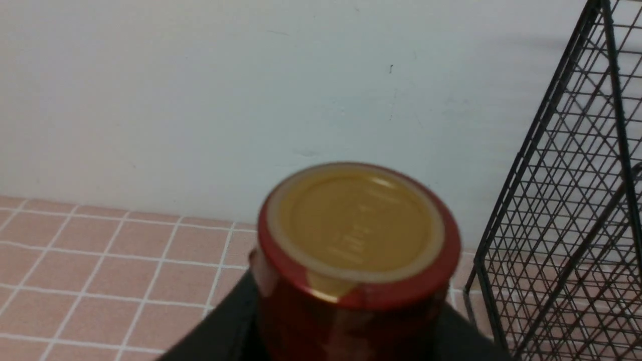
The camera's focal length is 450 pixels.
The camera sees the surface at column 207, row 217 at a depth of 17.2 inches.
In camera coordinates, the surface at column 2, row 253 has a depth of 15.1 inches.
The distance from the camera to the surface at column 131, row 26 is 12.5 inches.
The estimated distance from the surface at column 207, row 217 to the surface at column 2, row 253 is 6.7 inches.
Seen from the camera, the surface at column 573, row 333 lies at a depth of 14.3 inches.
Looking through the camera, the surface at column 529, row 168 is about 13.7 inches away.
The z-distance from the camera to the surface at column 38, row 192 is 17.0 inches.
From the lens, the surface at column 413, row 90 is about 13.1 inches away.
